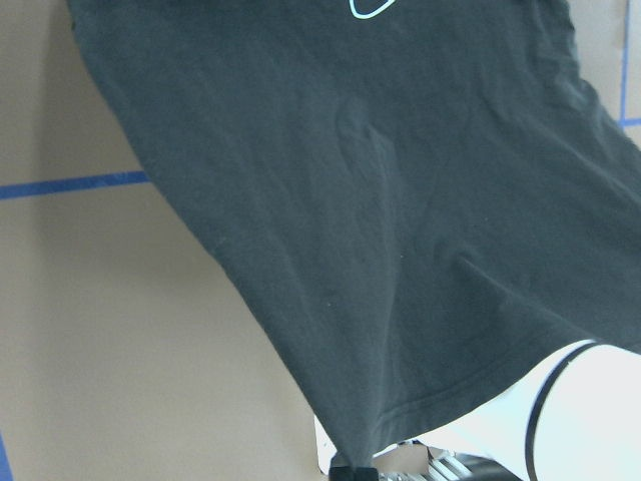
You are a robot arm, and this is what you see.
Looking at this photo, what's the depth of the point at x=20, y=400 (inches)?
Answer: approximately 14.5 in
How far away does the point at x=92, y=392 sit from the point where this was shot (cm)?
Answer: approximately 39.3 cm
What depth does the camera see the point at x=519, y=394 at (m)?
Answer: approximately 0.284 m
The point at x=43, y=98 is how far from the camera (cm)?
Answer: approximately 34.8 cm
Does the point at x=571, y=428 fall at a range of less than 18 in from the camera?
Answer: yes
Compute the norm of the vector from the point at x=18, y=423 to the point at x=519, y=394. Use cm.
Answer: approximately 37.7 cm
